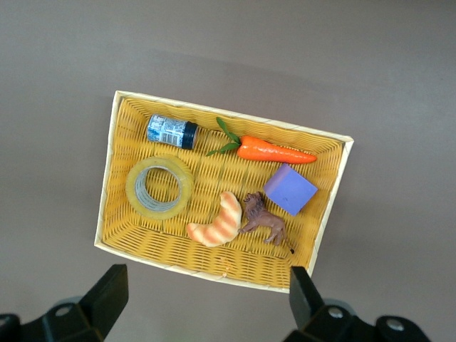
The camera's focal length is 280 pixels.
<question>which is further from the gripper's fingertips, the yellow basket near (249, 263) or the purple block near (287, 188)? give the object's name.</question>
<answer>The yellow basket.</answer>
<question>In this photo, with respect to the tape, does the purple block near (287, 188) appear left or right?</question>
<answer>Right.</answer>
<question>Is the purple block near (287, 188) to the right of the croissant or to the left of it, in the image?</question>
<answer>Right.</answer>
<question>On the screen, to get to the yellow basket near (249, 263), which vertical direction does the tape need to take?</question>
<answer>Down.</answer>
<question>Say the robot moves its gripper 200 mm forward in the direction it's pointing. Would the fingertips end up past where they'd be level with the croissant? (Y/N)</question>
<answer>N.</answer>
<question>Will moving the gripper forward by 600 mm undershoot the tape at the fingertips? (Y/N)</question>
<answer>N.</answer>
